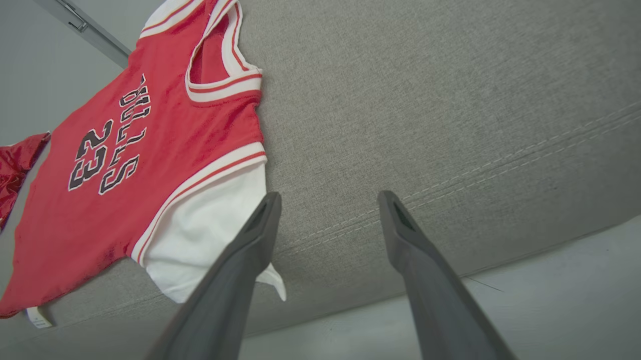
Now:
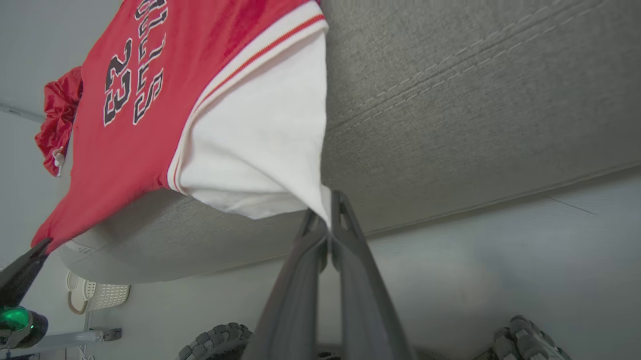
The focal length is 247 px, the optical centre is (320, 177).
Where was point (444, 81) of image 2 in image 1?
[361, 228]
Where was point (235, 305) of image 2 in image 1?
out of view
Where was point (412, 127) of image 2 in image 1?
[343, 254]
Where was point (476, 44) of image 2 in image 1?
[378, 210]
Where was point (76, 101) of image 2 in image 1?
[26, 169]
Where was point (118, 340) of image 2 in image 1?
out of view
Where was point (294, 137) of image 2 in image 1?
hidden
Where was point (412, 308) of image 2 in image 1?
out of view
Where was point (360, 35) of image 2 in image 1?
[306, 191]
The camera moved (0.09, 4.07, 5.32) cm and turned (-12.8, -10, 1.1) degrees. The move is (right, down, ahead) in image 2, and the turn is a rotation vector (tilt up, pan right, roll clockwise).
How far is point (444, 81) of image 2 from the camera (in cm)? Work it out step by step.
Same point in image 1: (361, 228)
Lens distortion: small
Without the rotation = (361, 228) rotated by (12.8, 10, -1.1) degrees = (406, 172)
Shift in y = 172 - 81 = 91 px
Pixels from centre = 172 - 177 = -5 px
Depth = (focal length × move down - pixels from centre × move ahead) / shift = (247 × 4.07 - (-5) × 5.32) / 91 = (1005.29 - (-26.6)) / 91 = 1031.89 / 91 = 11.3 cm
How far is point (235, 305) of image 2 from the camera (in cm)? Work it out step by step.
Same point in image 1: out of view, so can't triangulate
Estimated depth ≈ 55.7 cm
